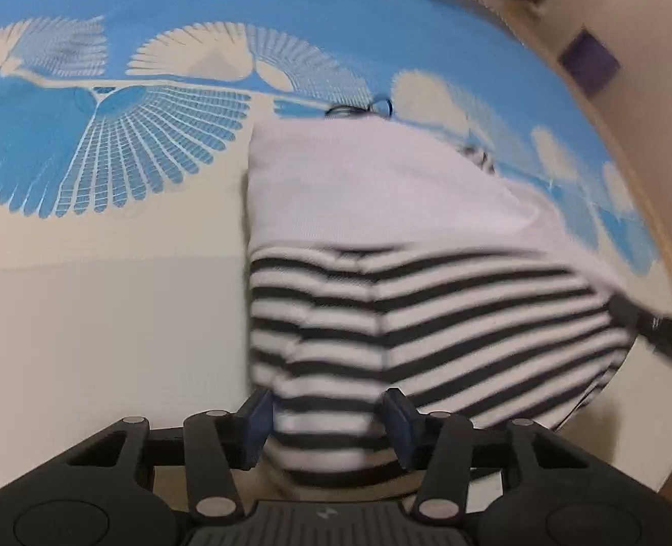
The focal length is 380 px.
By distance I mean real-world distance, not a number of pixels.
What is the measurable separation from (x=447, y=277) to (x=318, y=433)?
0.329 feet

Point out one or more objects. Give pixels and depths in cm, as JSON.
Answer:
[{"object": "bedspread", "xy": [86, 281], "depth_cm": 18.4}, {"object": "striped garment", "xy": [423, 332], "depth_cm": 17.6}]

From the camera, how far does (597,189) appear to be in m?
0.592

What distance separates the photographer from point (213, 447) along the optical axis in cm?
8.0

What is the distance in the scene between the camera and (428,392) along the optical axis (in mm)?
164

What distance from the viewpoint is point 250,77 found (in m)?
0.321

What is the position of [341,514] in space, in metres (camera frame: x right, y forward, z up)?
(0.001, 0.056, -0.042)

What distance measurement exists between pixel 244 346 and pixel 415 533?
0.169 m

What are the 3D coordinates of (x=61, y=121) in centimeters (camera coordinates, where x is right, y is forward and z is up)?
(-21.0, 21.9, 12.3)

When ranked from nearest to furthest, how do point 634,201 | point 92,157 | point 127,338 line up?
1. point 127,338
2. point 92,157
3. point 634,201

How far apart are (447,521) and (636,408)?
50.9 centimetres

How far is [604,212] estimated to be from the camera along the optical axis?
0.560 metres

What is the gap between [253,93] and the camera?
311 mm

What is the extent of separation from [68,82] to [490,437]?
1.228 ft

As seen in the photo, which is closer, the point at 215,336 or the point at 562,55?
the point at 215,336

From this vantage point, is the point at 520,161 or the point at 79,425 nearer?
the point at 79,425

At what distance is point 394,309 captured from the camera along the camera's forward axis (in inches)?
7.07

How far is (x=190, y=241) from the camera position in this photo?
0.222 metres
